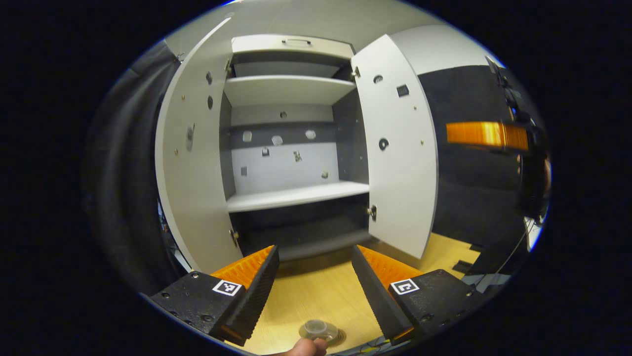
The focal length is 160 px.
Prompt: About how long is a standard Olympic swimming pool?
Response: An Olympic swimming pool is 50 metres long.

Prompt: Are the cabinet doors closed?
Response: No, they're open.

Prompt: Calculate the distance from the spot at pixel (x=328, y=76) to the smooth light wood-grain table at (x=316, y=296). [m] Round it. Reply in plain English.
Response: Approximately 1.07 meters.

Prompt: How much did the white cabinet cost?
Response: Can't tell from the photo.

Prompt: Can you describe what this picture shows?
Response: A fisheye view of an open white cabinet with shelves on a light wooden surface, with black and orange gripper fingers in front and a person's fingertips near a small round object at the bottom.

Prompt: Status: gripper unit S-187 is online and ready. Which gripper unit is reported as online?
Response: S-187

